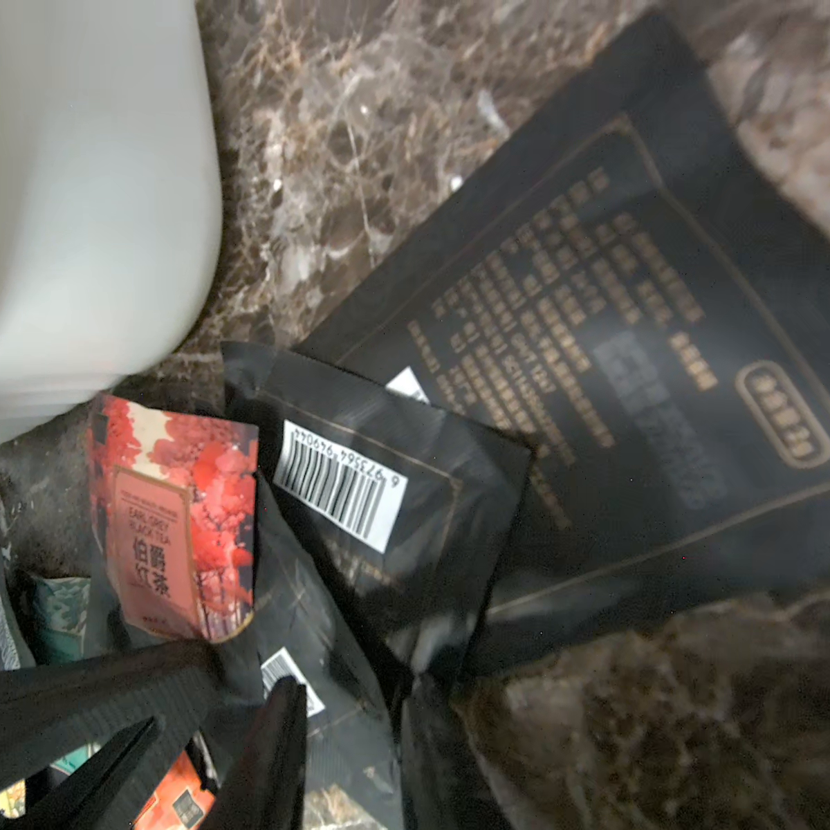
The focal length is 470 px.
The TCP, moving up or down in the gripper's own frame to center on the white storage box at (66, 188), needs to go 3.4 in up.
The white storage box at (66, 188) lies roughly 4.2 in from the fingertips.
